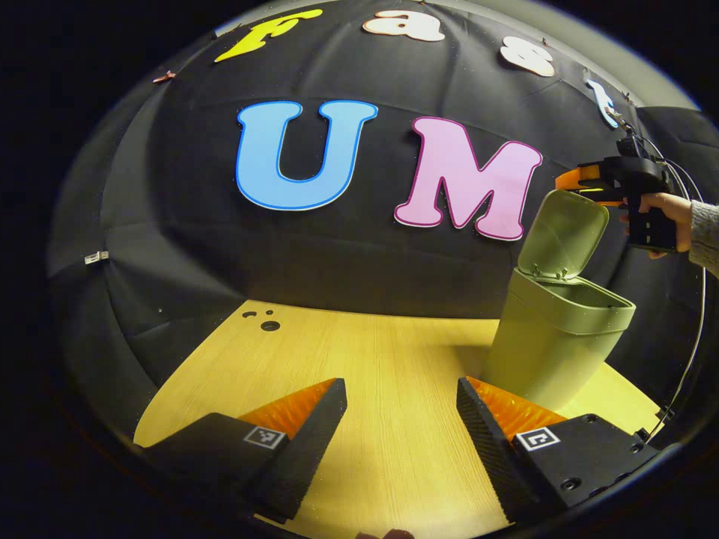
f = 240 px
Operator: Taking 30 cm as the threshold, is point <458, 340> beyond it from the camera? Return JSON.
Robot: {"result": true}
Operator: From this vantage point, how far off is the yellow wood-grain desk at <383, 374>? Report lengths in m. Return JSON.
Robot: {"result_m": 0.457}
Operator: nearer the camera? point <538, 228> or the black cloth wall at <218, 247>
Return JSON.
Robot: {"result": "point <538, 228>"}
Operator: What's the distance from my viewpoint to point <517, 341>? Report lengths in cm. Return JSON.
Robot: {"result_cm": 33.1}
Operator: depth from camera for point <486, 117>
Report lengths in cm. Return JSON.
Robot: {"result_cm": 40.4}
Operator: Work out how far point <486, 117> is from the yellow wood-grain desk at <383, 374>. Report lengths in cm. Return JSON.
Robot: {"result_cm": 71.6}
